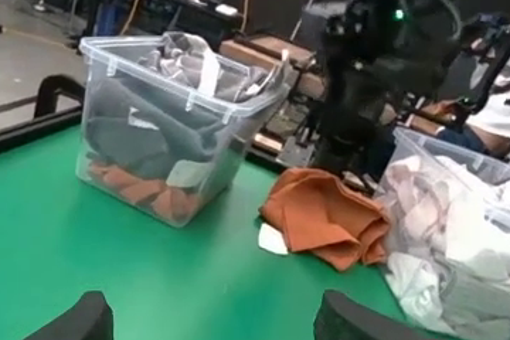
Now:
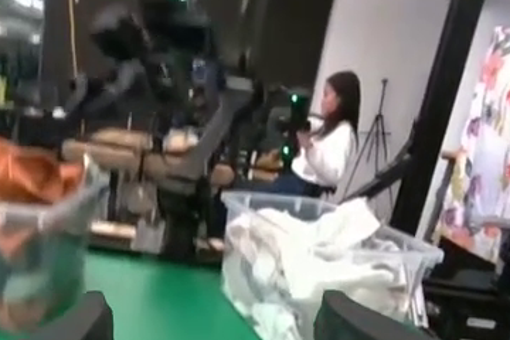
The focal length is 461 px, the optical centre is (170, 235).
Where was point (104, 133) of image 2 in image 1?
[266, 40]
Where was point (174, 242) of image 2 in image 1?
[323, 167]
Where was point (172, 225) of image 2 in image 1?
[325, 149]
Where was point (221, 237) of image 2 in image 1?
[378, 174]
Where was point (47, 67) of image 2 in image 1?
out of view
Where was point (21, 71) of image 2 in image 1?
out of view
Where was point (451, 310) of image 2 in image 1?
out of view
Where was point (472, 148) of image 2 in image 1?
out of view
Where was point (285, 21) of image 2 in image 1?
out of view
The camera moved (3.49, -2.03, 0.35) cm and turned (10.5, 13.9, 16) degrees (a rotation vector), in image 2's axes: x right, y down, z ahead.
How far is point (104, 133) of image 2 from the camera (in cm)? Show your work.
In image 1: (266, 40)
Lens distortion: small
With the camera's turn undone = (266, 40) rotated by (-10.5, -13.9, -16) degrees = (110, 132)
Shift in x = 110 − 104 = 6 px, too small to triangulate
Estimated depth ≈ 253.7 cm
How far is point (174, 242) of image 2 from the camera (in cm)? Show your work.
In image 1: (323, 167)
Lens distortion: small
With the camera's turn undone = (323, 167) rotated by (-10.5, -13.9, -16) degrees = (194, 230)
Shift in x = 194 − 174 = 20 px
Pixels from centre = 194 − 170 = 24 px
Depth = (focal length × move right − pixels from centre × move ahead) / shift = (461 × 3.49 − 24 × 0.35) / 20 = (1608.89 − 8.4) / 20 = 1600.49 / 20 = 80.0 cm
